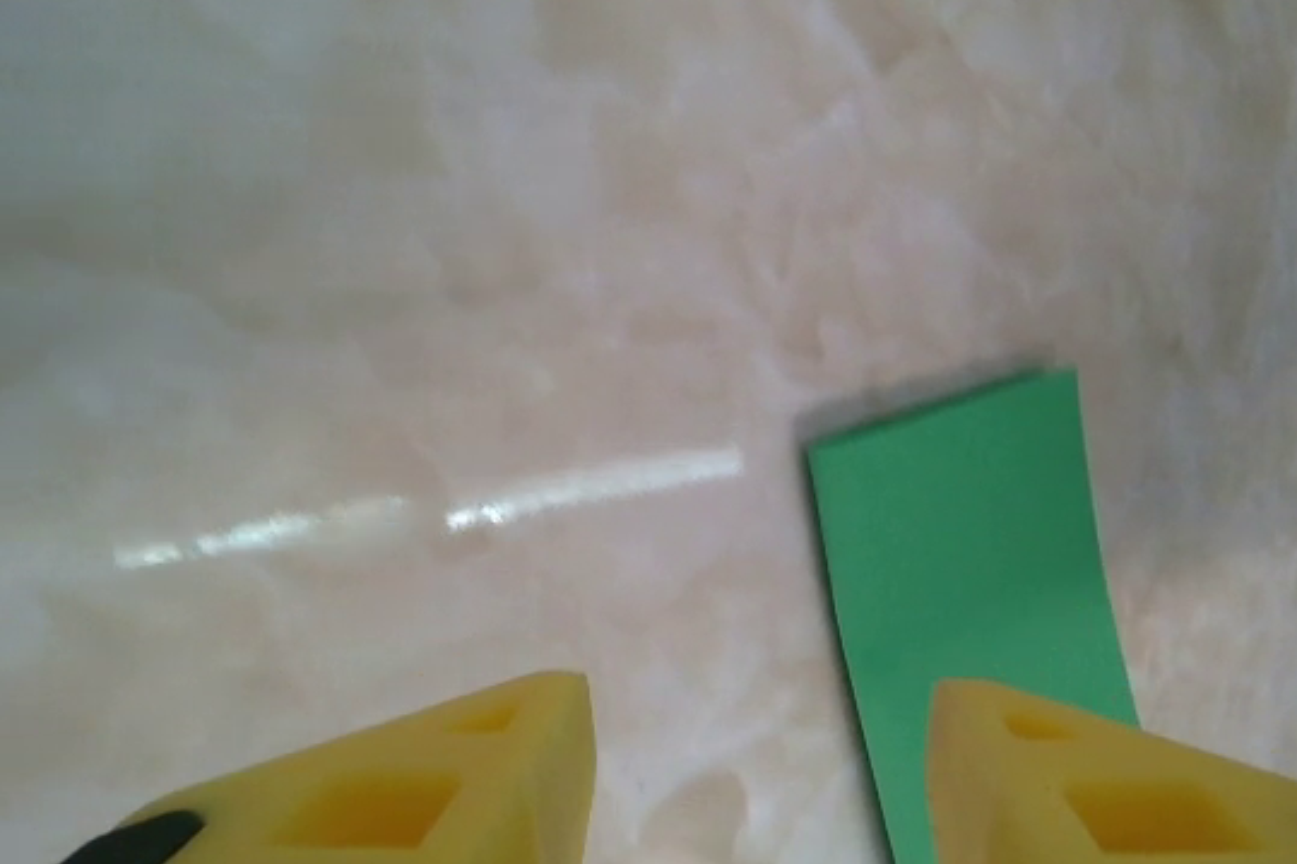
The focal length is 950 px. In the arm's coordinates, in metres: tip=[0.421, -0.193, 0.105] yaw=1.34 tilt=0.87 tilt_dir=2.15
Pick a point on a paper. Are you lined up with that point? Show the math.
Paper: pixel (963, 561)
Spot straight below the gripper: (436, 625)
Gap right in the image ≈ 0.132 m
Gap up in the image ≈ 0.006 m
Image right, in the arm's axes = (cos(yaw), sin(yaw)) = (cos(1.34), sin(1.34)) = (0.229, 0.973)
Image up, in the arm's axes = (-sin(yaw), cos(yaw)) = (-0.973, 0.229)
Move = gap right × image right + gap up × image up = 0.132 × (0.229, 0.973) + 0.006 × (-0.973, 0.229) = (0.024, 0.130) m
New position = tip + move = (0.421, -0.193) + (0.024, 0.130) = (0.445, -0.063) m
Length of the move = √(0.024² + 0.130²) = 0.132 m
Lined up (within 0.02 m)? 0.132 ≥ 0.02, so no
